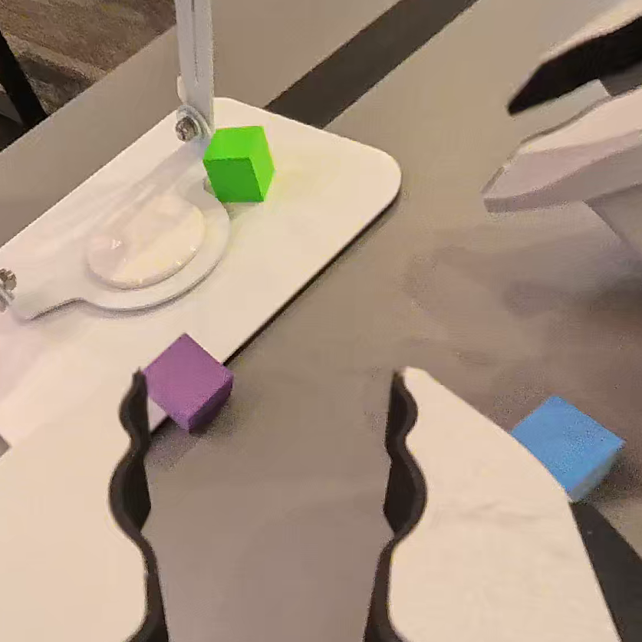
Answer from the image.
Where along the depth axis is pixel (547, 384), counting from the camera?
235 mm.

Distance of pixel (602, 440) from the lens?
191 mm.

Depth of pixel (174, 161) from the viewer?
356 mm.

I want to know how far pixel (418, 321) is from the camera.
265 mm.

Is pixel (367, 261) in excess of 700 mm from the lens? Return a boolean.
False

